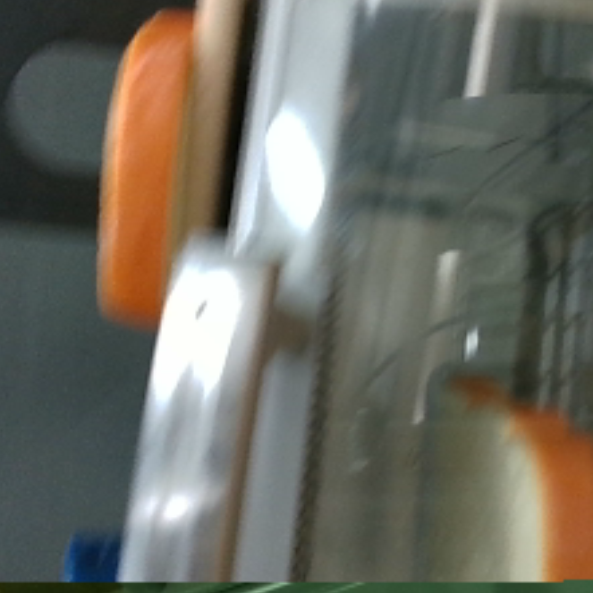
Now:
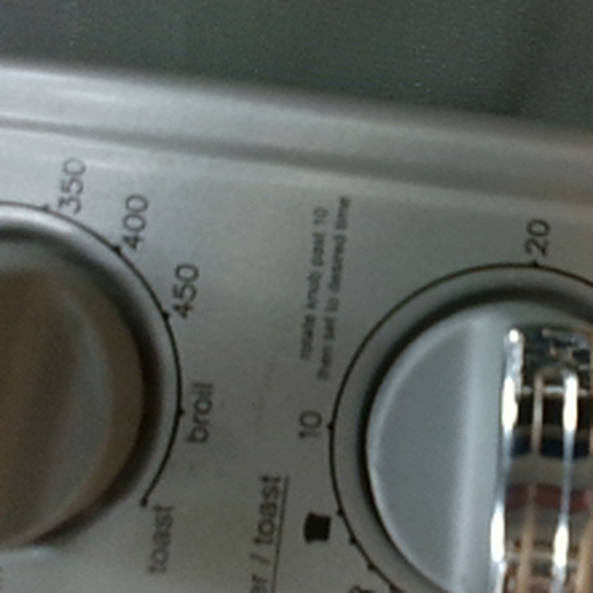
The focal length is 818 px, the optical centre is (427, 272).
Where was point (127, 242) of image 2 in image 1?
out of view
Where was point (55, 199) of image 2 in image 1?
out of view
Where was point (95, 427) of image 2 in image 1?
out of view
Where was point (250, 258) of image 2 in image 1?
out of view
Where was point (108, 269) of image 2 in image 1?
out of view
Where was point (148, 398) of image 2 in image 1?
out of view
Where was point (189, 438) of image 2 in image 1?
out of view
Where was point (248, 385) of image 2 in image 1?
out of view
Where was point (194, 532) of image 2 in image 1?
out of view
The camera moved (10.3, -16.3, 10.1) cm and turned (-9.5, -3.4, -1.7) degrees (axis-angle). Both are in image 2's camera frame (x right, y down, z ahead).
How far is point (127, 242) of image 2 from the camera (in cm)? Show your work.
Match in image 1: out of view, so can't triangulate
Estimated depth: about 9.5 cm
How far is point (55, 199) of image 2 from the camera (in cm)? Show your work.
Match in image 1: out of view, so can't triangulate
Estimated depth: about 9.5 cm
